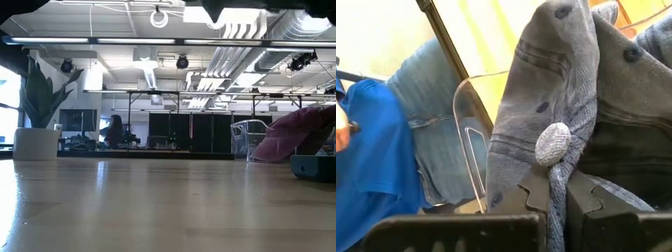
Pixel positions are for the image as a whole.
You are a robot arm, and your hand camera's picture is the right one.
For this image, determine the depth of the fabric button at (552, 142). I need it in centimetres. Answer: 9.0 cm.
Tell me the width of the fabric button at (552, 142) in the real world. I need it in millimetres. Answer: Around 18 mm across.
